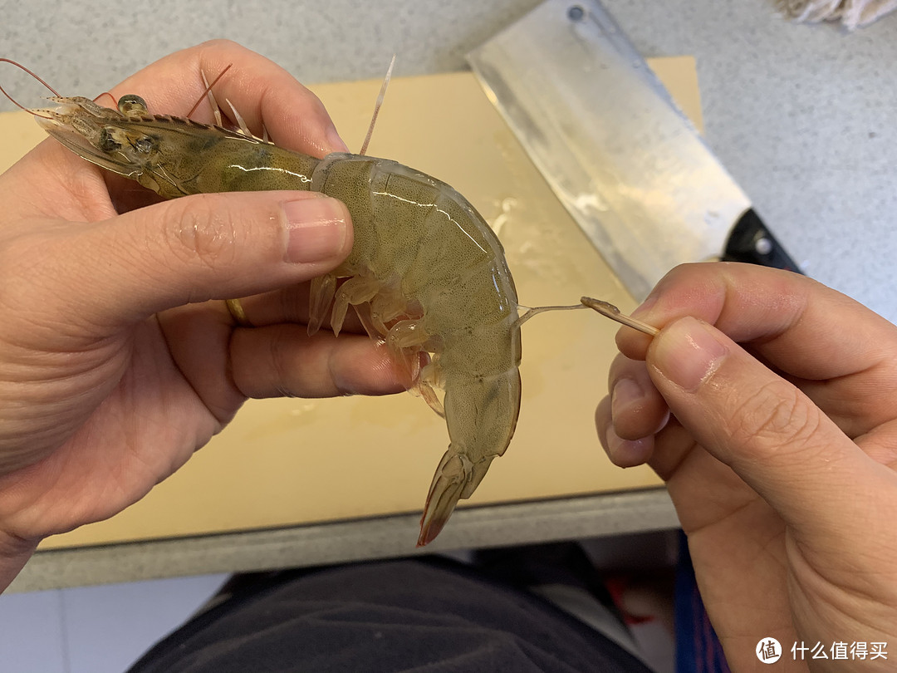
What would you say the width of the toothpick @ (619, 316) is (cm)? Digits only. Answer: 0.2
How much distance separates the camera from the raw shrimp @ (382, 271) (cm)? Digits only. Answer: 17.5
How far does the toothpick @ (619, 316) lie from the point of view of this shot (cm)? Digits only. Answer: 14.9
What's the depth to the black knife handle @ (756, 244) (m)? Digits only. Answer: 0.254
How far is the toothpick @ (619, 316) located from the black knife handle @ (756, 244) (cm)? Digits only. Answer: 13.2
